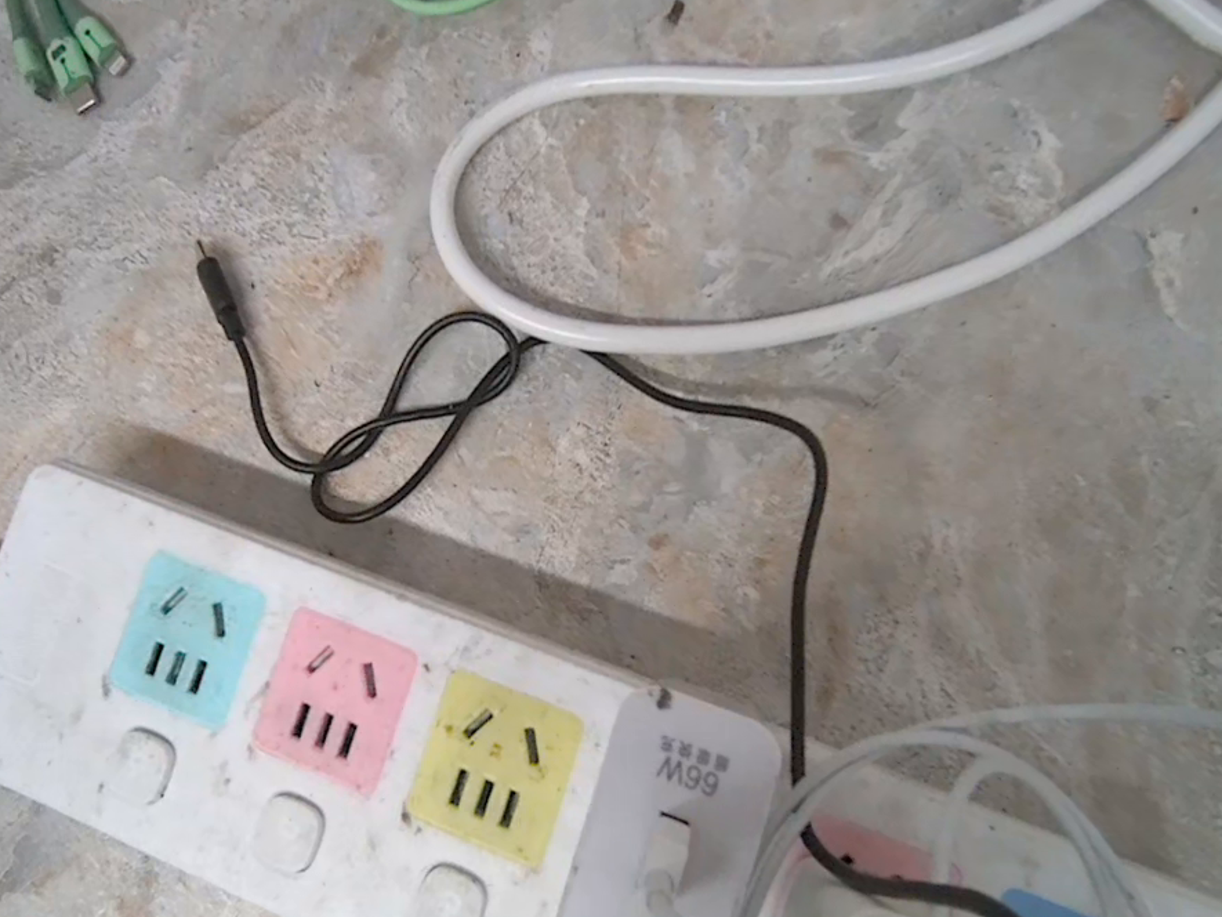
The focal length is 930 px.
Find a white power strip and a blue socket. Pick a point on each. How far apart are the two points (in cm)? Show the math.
White power strip: pixel (42, 667), depth ≈ 24.0 cm
Blue socket: pixel (187, 647), depth ≈ 23.4 cm
Offset across the image ≈ 4.0 cm
Depth offset = 24.0 - 23.4 = 0.6 cm
Total distance = √(offset across the image² + depth offset²) = √(4.0² + 0.6²) = 4.0 cm
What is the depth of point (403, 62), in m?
0.281
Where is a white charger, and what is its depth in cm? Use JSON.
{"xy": [673, 826], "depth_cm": 15.6}
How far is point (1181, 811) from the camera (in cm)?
21.6
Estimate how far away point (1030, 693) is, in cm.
22.6
